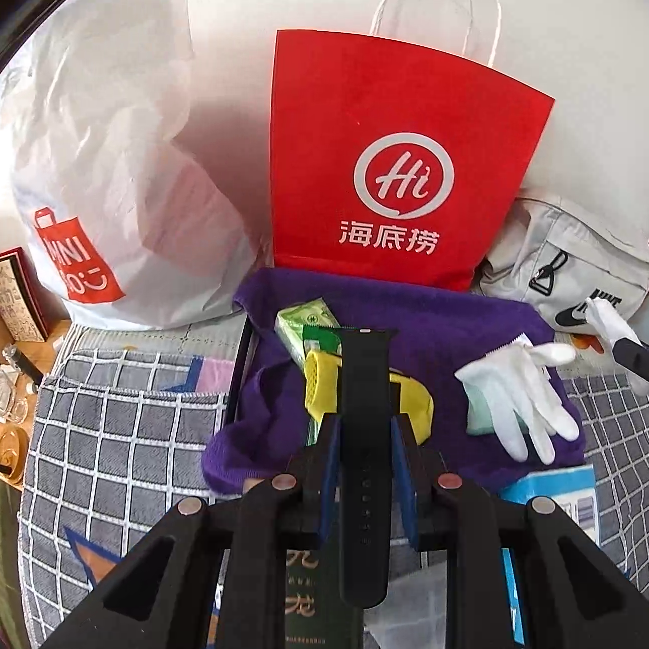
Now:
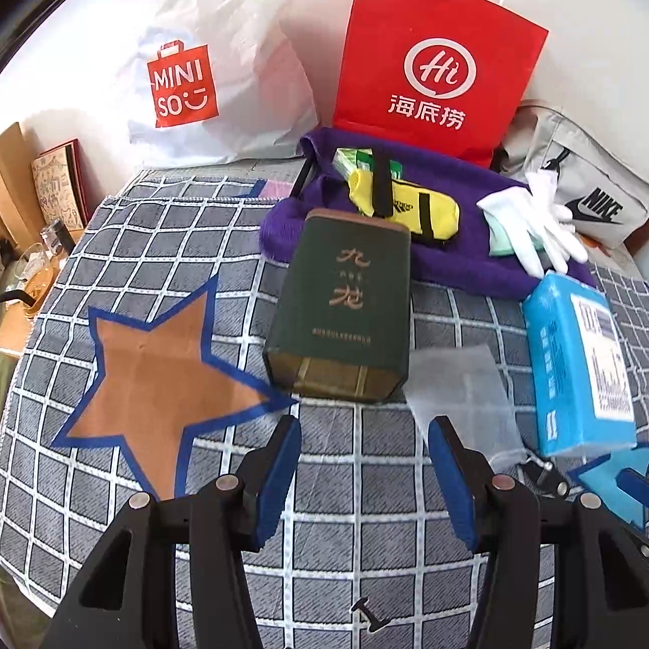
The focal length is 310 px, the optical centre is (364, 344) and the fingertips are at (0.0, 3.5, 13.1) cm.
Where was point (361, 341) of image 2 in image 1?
[317, 642]
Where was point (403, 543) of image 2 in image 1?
out of view
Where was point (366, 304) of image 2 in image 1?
[318, 610]
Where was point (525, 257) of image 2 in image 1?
[508, 440]
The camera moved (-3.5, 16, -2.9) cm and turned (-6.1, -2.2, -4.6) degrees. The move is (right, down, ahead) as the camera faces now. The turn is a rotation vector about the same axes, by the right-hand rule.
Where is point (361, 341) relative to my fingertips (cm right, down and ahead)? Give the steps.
In image 1: (317, 642)
Lens distortion: too large to triangulate
Depth by eye ≈ 16.4 cm
Right of the camera = (x − centre x) × depth / focal length = (361 − 364) × 16.4 / 310 = -0.2 cm
Down from the camera = (y − centre y) × depth / focal length = (341 − 344) × 16.4 / 310 = -0.2 cm
From the fingertips = (right, down, depth) − fingertips = (-0.2, -0.2, 16.4) − (0.0, 3.5, 13.1) = (-0.2, -3.7, 3.3) cm
Between the fingers? no
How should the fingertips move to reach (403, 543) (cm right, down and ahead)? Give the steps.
In image 1: out of view, so can't triangulate
Depth by eye ≈ 17.0 cm
Right of the camera ≈ 2.5 cm
Down from the camera ≈ 12.9 cm
From the fingertips = (right, down, depth) − fingertips = (2.5, 12.9, 17.0) − (0.0, 3.5, 13.1) = (2.5, 9.4, 3.9) cm
Between the fingers? no
